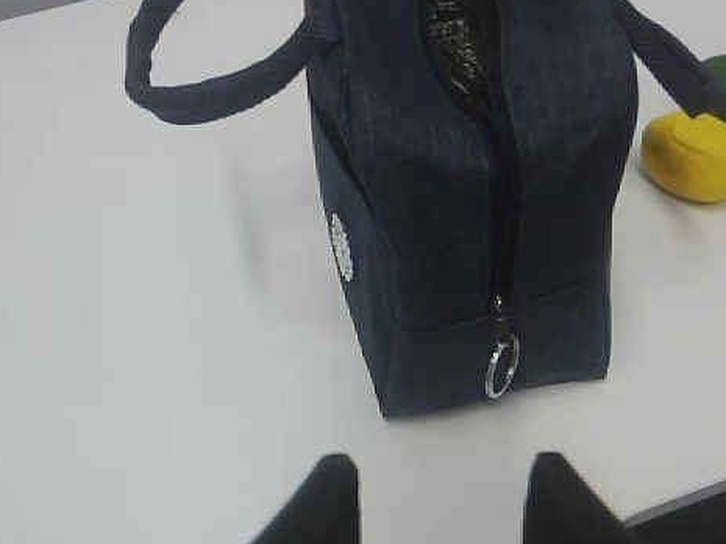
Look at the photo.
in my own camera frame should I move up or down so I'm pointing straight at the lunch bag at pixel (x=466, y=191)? Up.
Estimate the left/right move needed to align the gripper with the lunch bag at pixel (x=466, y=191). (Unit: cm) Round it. Right by 1 centimetre.
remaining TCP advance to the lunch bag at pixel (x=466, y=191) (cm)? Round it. Roughly 15 centimetres.
